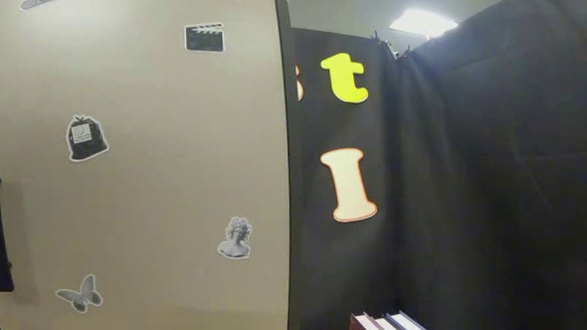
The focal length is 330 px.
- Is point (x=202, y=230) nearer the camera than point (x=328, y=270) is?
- yes
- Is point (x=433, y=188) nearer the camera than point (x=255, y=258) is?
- no
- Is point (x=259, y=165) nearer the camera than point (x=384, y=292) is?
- yes
